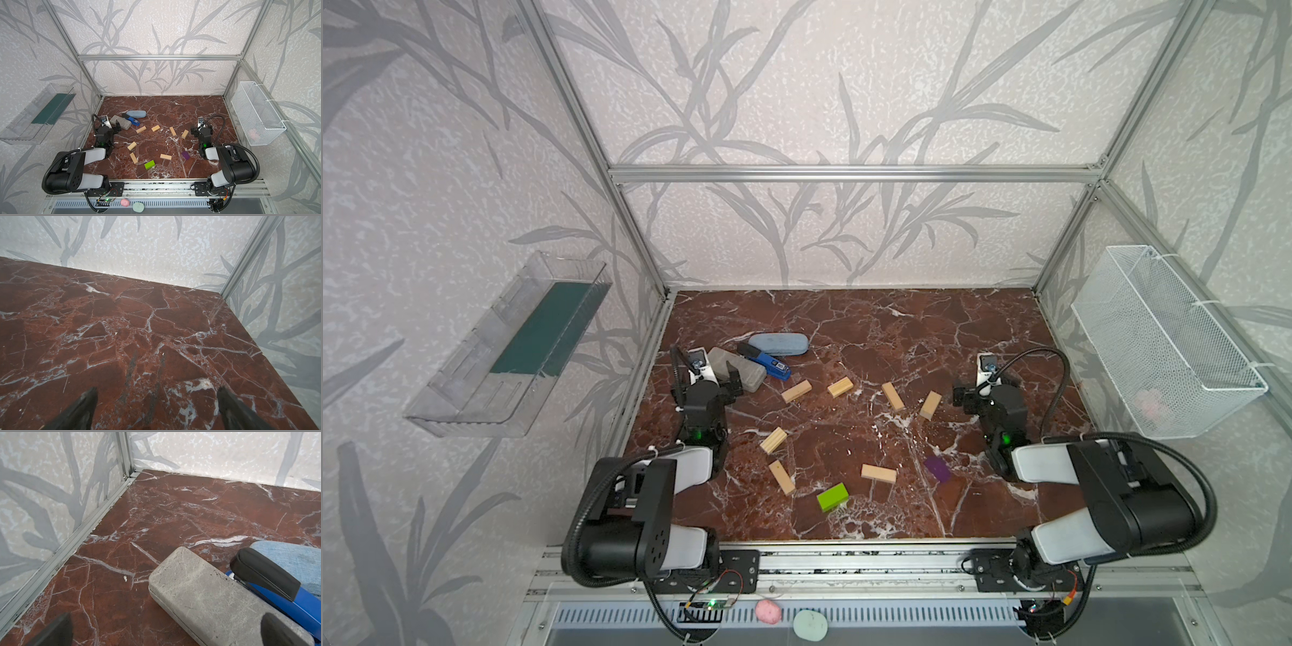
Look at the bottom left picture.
Prompt: My fingers vs the blue stapler near column 307, row 612: how far apart, left to right? I need it in centimeters.
Response: right: 13.0 cm

Prompt: Quick sanity check: is the grey case near column 206, row 605 closer than 20 cm to the end effector tips? Yes or no?
Response: yes

Prompt: How far must I push the gripper forward so the fingertips line up with the blue stapler near column 307, row 612? I need it in centimeters.
Response: 5.5 cm

